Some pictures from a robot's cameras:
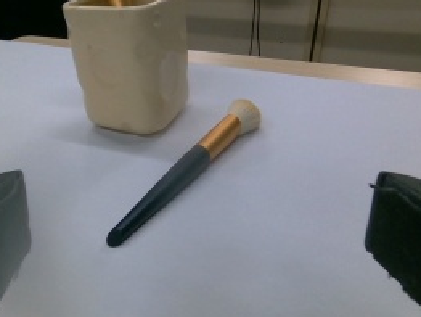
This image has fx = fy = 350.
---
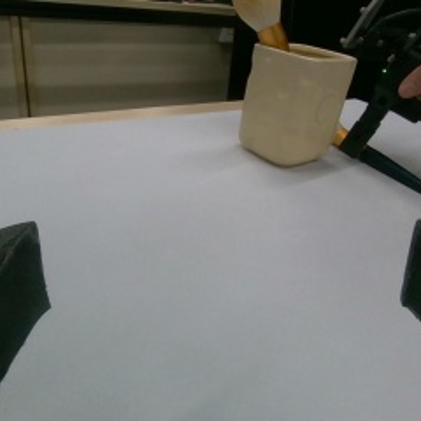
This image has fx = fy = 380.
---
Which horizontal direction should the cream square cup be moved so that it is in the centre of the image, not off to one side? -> left
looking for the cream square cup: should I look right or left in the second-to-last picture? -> left
